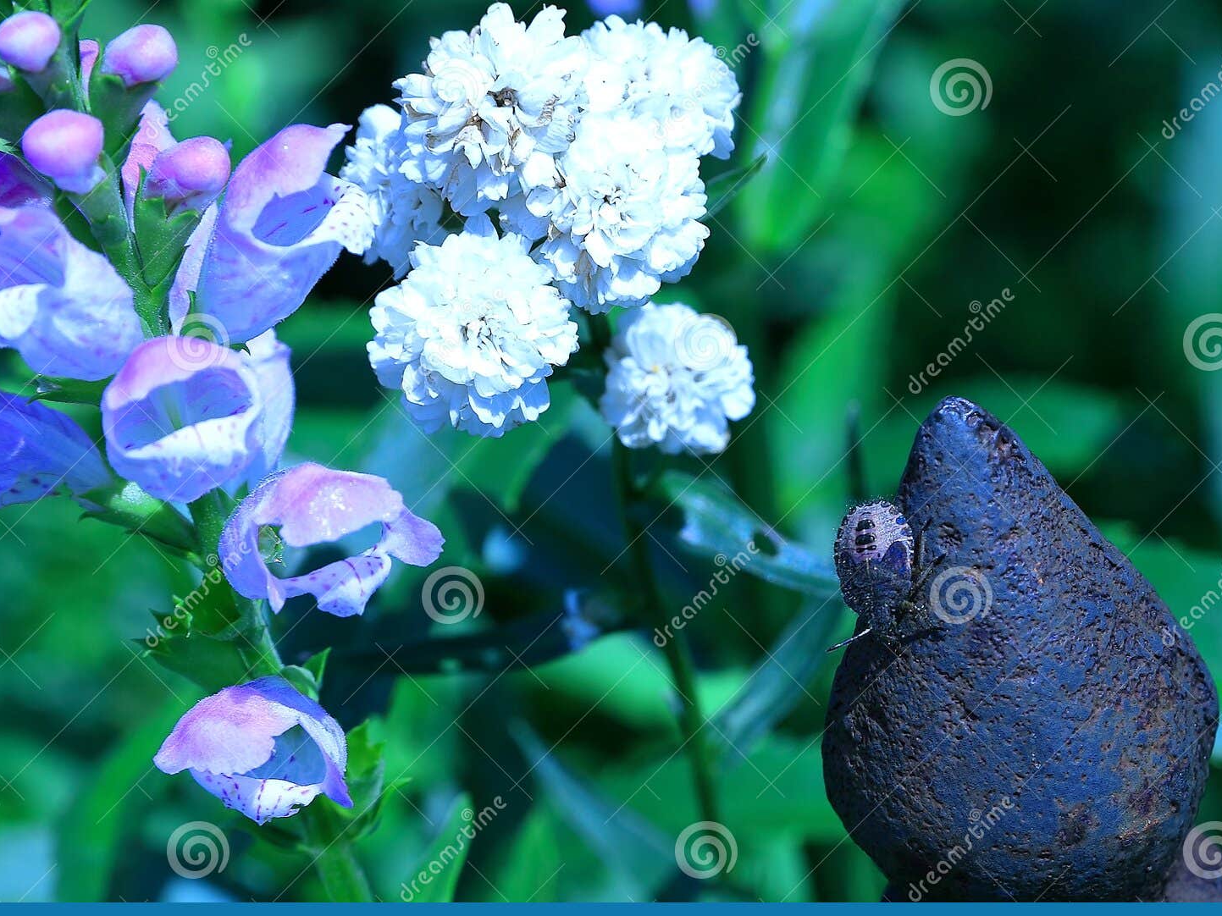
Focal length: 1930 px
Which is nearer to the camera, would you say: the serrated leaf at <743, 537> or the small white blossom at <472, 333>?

The small white blossom is the nearer one.

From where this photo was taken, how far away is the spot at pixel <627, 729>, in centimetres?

That's 25.7 centimetres.

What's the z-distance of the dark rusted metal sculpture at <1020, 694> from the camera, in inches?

Estimated at 5.4 inches.

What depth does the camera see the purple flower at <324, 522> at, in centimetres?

13.9 centimetres or so.

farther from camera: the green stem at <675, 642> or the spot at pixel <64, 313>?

The green stem at <675, 642> is deeper.

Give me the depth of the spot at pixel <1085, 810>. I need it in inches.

About 5.5 inches.

